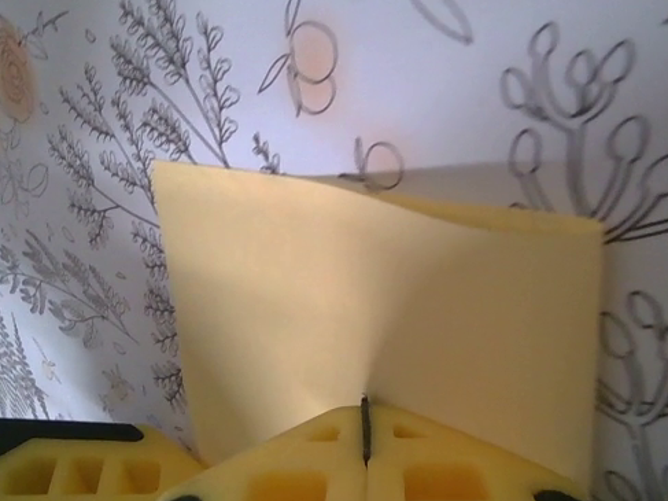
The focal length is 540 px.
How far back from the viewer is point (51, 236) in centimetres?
17.1

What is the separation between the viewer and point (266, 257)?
10.0cm

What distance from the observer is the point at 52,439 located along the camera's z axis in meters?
0.14

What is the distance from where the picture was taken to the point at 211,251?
0.11m

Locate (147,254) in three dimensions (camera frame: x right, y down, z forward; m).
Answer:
(-0.045, 0.001, 0.132)

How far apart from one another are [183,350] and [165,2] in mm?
79

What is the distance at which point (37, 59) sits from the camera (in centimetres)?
14.2

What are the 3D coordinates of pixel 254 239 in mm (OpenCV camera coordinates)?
(-15, -2, 101)

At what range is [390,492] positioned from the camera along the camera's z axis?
64 millimetres

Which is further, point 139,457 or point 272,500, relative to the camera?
point 139,457

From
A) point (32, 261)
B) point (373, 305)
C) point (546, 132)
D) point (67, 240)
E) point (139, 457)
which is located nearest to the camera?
point (546, 132)

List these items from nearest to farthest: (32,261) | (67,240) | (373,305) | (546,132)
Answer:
(546,132)
(373,305)
(67,240)
(32,261)

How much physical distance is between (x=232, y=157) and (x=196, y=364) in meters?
0.06

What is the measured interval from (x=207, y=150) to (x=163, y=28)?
0.081 ft

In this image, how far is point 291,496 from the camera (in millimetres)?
73

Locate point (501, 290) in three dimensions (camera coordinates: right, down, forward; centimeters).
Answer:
(2.2, 0.5, 6.9)

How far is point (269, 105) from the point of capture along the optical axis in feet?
0.29

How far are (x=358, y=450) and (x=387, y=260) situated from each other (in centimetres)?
2.7

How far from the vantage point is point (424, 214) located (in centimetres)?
7.3

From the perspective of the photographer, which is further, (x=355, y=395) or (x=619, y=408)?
(x=355, y=395)

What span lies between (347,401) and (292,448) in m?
0.02

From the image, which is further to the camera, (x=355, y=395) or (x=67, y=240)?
(x=67, y=240)

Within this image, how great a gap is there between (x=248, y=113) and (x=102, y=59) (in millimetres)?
50
